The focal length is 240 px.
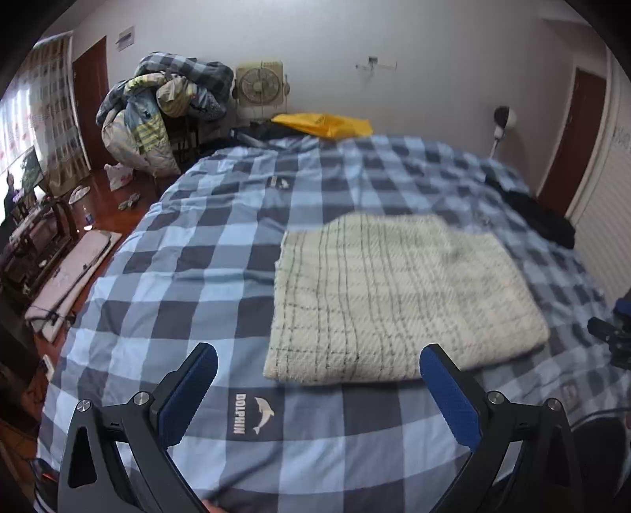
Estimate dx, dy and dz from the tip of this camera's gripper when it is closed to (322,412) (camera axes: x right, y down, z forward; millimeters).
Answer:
(3, 139, 137)

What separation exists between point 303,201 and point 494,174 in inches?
35.68

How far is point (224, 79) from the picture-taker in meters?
1.156

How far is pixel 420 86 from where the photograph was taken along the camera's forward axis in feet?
4.858

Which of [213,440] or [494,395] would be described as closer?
[494,395]

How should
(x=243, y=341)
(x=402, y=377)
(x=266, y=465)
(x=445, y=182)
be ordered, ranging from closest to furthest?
(x=266, y=465) < (x=402, y=377) < (x=243, y=341) < (x=445, y=182)

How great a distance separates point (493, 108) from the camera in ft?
4.747

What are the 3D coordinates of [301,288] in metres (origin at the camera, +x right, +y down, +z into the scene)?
(-0.027, 0.022, 0.345)

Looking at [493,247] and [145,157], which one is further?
[145,157]

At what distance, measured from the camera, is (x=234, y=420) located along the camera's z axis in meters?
0.250

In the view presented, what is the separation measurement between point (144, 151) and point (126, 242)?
1.025 metres

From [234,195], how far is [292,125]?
49.8 centimetres

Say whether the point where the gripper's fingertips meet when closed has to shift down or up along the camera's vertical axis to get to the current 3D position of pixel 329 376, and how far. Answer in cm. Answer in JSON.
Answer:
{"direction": "down", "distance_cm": 8.9}

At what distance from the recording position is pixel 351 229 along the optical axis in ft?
1.475

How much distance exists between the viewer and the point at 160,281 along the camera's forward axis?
1.277ft

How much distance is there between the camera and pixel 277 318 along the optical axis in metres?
0.305

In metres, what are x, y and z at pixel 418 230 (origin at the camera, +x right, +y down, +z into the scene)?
(0.202, -0.086, 0.465)

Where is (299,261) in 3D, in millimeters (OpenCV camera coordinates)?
(-34, -18, 399)

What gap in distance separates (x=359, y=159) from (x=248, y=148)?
42.9cm

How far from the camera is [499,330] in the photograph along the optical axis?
30.9 centimetres

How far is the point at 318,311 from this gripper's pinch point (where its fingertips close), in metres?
0.184

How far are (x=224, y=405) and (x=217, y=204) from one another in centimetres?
47.5

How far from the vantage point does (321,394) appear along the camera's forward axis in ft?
0.931

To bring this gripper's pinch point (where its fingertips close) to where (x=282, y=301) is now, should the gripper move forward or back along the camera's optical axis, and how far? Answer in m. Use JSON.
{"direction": "forward", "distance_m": 0.188}

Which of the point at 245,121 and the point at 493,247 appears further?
the point at 245,121

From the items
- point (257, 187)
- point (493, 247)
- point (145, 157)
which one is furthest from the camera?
point (145, 157)

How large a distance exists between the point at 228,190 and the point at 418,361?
0.594 meters
